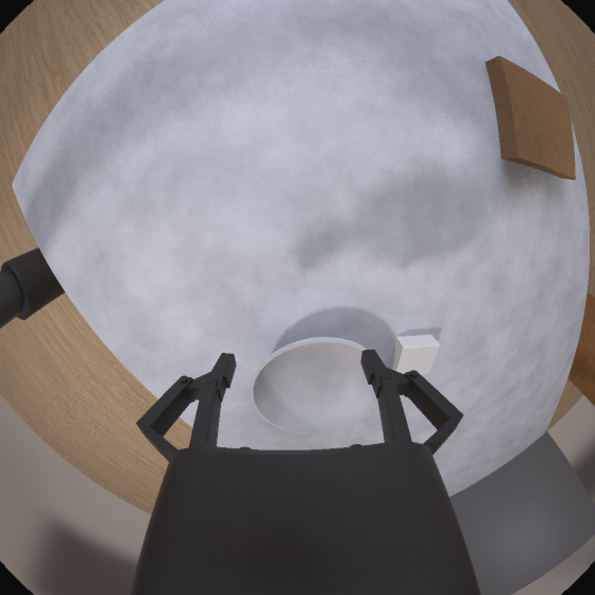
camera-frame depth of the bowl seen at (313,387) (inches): 10.1
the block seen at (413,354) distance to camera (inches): 8.8
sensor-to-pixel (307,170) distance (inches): 6.9
